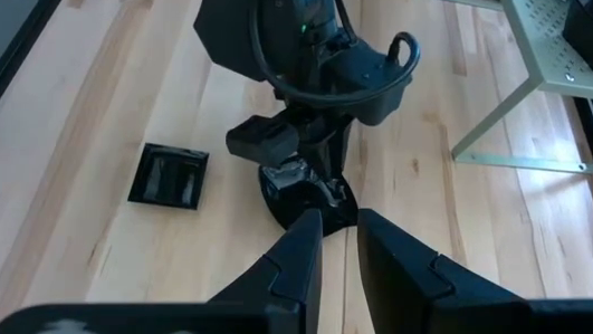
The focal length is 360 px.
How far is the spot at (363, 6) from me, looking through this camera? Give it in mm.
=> 540 mm
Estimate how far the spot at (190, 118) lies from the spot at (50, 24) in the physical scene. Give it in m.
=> 0.198 m
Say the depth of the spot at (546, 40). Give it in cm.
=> 33.5 cm
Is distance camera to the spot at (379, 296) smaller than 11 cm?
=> Yes
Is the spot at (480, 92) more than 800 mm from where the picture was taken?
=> No
